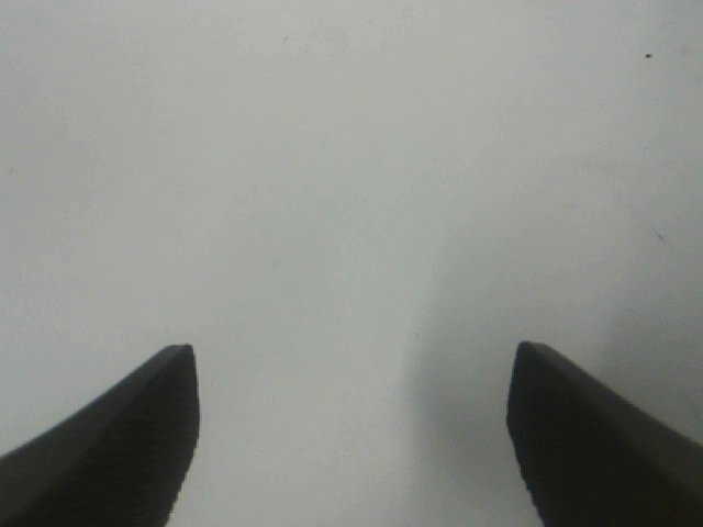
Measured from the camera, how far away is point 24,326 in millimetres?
289

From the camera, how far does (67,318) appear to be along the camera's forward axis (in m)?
0.281

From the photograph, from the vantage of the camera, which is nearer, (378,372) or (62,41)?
(378,372)

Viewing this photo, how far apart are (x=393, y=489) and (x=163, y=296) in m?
0.138

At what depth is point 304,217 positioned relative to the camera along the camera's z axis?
0.824ft

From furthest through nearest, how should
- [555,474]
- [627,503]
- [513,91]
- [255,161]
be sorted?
[255,161], [513,91], [555,474], [627,503]

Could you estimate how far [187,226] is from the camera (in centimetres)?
27.1

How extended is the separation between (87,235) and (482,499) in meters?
0.228

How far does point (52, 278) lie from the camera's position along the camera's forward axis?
0.953 feet

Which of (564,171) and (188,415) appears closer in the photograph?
(188,415)

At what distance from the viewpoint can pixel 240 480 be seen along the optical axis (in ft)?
0.763

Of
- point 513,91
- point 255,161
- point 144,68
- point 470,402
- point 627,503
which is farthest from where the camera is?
point 144,68

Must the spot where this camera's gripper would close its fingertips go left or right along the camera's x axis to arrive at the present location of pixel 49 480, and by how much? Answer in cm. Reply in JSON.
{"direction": "left", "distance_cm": 3.8}

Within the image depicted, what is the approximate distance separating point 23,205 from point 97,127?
6.0 cm

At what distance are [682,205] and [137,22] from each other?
290 mm

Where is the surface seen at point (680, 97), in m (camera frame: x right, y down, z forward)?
(0.127, -0.056, 0.214)

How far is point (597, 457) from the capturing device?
85mm

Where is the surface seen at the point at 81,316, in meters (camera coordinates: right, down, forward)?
(-0.136, 0.038, 0.278)

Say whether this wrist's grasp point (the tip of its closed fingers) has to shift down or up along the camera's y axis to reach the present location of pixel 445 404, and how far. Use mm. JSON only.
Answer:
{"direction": "down", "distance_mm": 32}

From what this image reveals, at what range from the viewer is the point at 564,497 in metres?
0.097

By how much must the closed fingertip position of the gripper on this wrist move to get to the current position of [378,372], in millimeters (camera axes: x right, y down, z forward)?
(11, 22, 103)

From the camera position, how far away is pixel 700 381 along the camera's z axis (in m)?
0.190

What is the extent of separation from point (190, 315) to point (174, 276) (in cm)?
2.2

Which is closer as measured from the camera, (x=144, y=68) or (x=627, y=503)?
(x=627, y=503)

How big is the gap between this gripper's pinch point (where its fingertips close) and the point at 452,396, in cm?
10.4

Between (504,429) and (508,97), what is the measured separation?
135 millimetres

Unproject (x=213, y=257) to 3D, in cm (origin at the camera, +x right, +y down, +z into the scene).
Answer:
(-6.6, 0.7, 26.2)
